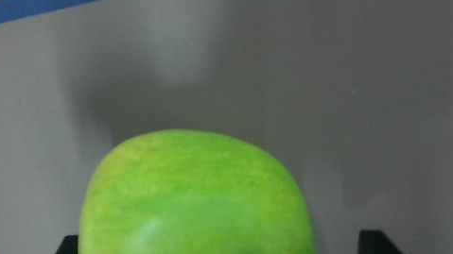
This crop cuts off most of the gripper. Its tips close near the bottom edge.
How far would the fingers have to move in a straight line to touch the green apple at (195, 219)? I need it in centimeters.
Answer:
Estimated at 2.6 cm.
